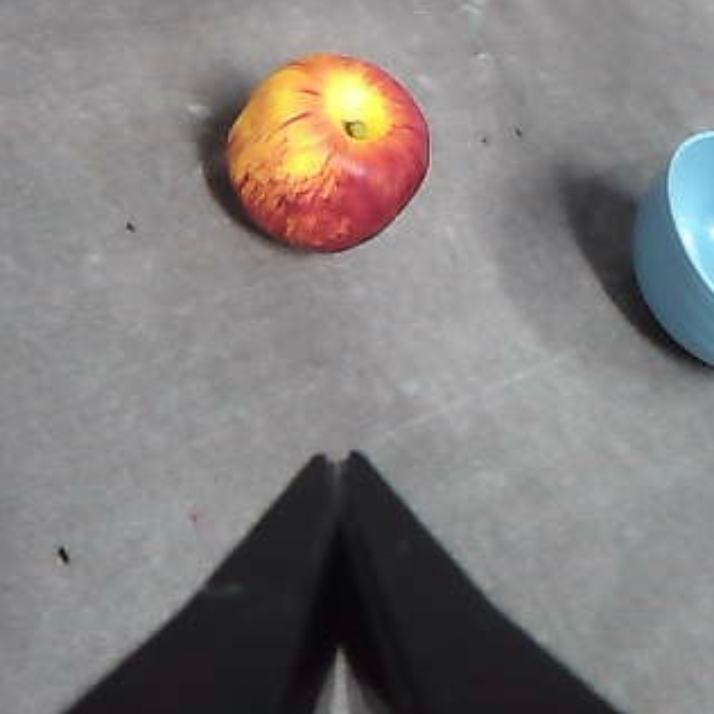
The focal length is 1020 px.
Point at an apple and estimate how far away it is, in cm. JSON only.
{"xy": [331, 136], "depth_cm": 37.2}
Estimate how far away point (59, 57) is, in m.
0.414
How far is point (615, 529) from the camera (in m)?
0.412
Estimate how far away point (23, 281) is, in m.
0.355
